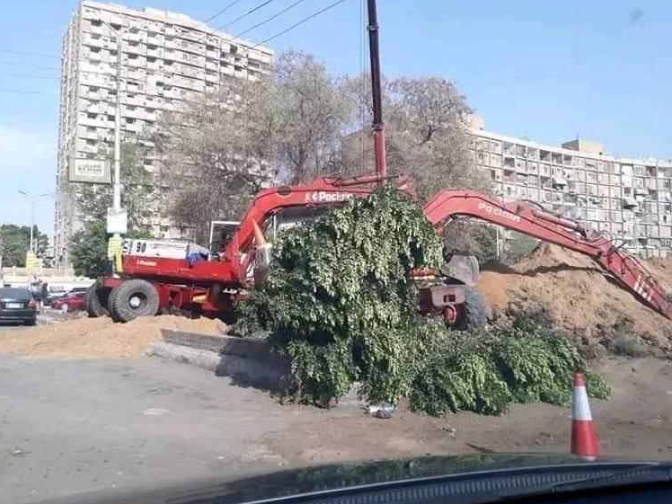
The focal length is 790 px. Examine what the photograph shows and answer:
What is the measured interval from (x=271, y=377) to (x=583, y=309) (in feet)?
32.8

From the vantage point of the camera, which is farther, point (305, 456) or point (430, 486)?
point (305, 456)

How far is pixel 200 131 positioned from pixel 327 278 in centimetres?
2573

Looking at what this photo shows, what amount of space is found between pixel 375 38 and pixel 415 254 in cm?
1255

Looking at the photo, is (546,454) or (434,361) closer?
(546,454)

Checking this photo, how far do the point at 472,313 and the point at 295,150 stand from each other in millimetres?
19163

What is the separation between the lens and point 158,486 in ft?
11.1

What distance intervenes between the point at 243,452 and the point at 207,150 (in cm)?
2688

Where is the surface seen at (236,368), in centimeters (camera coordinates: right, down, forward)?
(-164, 193, 1308)

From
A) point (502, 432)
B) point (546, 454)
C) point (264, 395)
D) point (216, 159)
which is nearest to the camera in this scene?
point (546, 454)

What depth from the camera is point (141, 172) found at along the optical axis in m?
46.9

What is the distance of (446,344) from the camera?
11.1 meters

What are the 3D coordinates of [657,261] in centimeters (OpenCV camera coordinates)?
(1073, 33, 2653)

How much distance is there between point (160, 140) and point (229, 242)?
22.3 meters

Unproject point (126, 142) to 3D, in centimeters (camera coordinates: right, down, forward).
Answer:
(-1291, -674, 4845)

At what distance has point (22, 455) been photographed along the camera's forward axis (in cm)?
801

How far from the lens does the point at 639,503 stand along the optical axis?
7.98 feet

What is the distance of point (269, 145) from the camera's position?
3392cm

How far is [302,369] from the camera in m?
10.4

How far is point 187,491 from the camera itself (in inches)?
115

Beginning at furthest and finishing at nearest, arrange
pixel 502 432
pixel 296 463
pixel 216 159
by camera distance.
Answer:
pixel 216 159
pixel 502 432
pixel 296 463

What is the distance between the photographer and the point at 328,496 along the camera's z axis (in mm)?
2469
